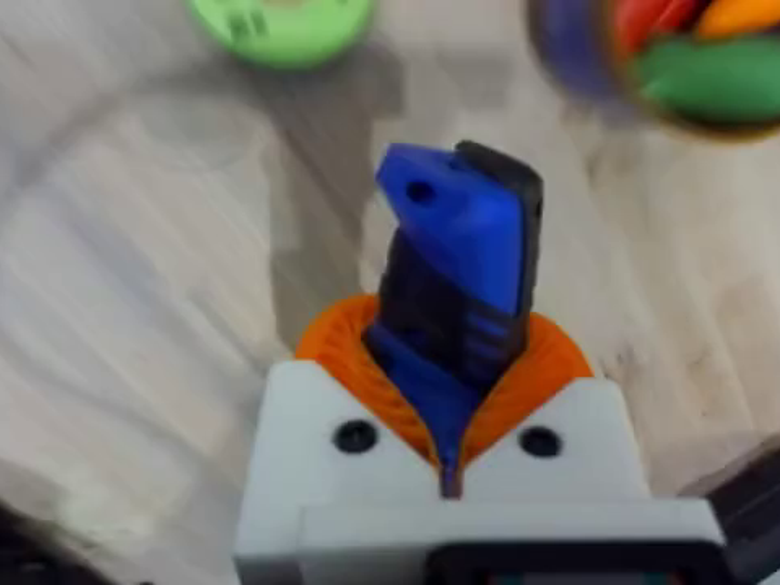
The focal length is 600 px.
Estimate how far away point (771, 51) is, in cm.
26.2
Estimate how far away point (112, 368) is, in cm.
31.9
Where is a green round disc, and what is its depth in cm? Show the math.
Pixel: (283, 33)
Opposite edges: (210, 34), (363, 34)
Size in pixels = 363 - 210 = 153 px
True size ~ 6.8 cm
Depth = focal length * true size / size in pixels = 600 * 6.8 / 153 = 26.7 cm
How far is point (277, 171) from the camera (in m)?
0.309
